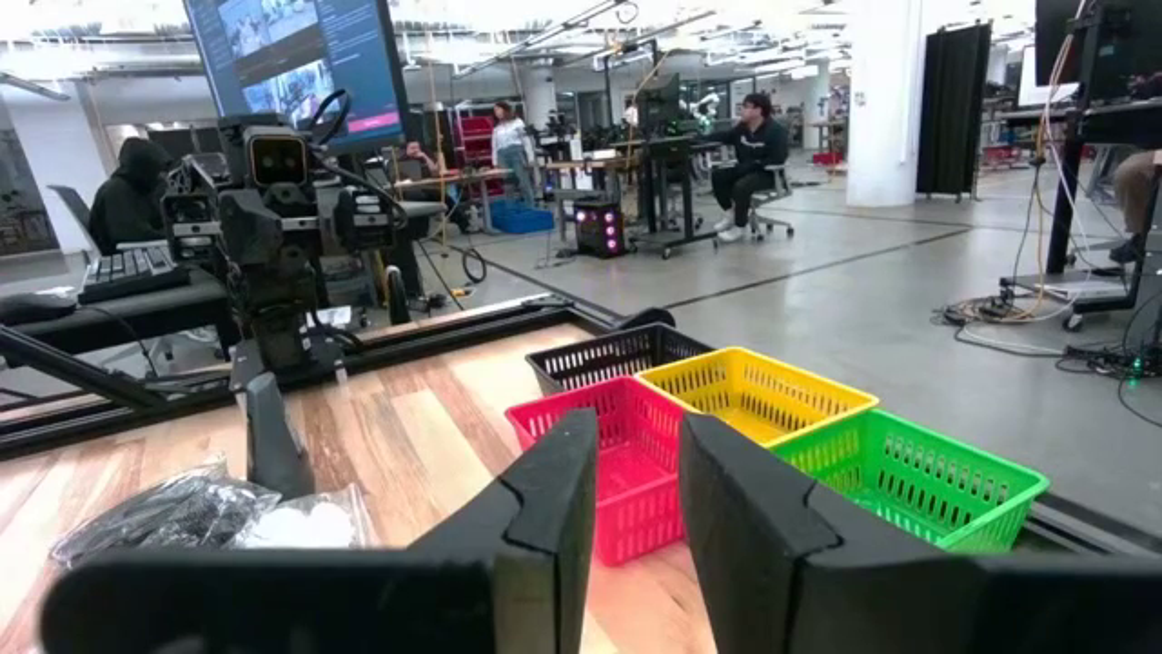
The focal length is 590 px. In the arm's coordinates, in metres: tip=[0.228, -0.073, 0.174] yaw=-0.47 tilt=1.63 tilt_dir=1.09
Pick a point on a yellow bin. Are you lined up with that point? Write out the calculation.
Yellow bin: pixel (776, 400)
Where the gripper would land if it went straight down: below the picture
Offset right in the picture: about 0.133 m
Offset up in the picture: about 0.349 m
Picture right, in the arm's axes = (cos(yaw), sin(yaw)) = (cos(-0.47), sin(-0.47)) = (0.892, -0.453)
Picture up, in the arm's axes = (-sin(yaw), cos(yaw)) = (0.453, 0.892)
Move = offset right * picture right + offset up * picture up = 0.133 * (0.892, -0.453) + 0.349 * (0.453, 0.892) = (0.277, 0.251) m
Goal = tip + move = (0.228, -0.073) + (0.277, 0.251) = (0.505, 0.178) m
Length of the move = sqrt(0.277^2 + 0.251^2) = 0.374 m
Lined up (within 0.02 m)? 0.374 >= 0.02, so no
